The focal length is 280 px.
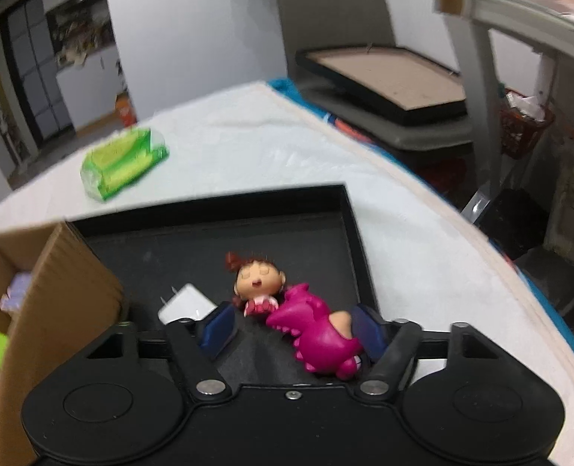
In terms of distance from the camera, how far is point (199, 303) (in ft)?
0.588

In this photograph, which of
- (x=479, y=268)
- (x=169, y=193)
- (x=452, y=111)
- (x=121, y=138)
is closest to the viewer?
(x=479, y=268)

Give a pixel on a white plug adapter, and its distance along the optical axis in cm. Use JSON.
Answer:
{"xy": [187, 306], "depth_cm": 17.8}

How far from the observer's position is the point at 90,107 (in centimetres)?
191.1

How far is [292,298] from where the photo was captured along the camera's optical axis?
16.9cm

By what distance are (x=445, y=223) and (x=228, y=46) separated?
4.888ft

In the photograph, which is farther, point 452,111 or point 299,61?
point 299,61

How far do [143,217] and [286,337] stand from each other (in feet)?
0.589

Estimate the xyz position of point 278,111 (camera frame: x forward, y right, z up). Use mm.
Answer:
(443, -16, 207)

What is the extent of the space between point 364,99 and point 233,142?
25.4 centimetres

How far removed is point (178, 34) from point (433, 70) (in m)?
1.203

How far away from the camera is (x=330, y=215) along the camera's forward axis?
250 mm

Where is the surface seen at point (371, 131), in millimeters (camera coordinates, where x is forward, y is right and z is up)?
(416, 137, 166)

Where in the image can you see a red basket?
(524, 125)

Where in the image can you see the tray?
[345, 225]

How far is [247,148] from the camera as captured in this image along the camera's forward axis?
0.373 m

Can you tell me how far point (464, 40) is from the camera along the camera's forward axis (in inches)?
7.77

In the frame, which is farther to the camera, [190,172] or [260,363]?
[190,172]

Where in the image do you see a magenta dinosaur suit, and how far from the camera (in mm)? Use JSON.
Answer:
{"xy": [304, 322], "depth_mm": 156}

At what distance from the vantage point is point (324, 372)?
0.144 m

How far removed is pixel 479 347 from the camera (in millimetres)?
68
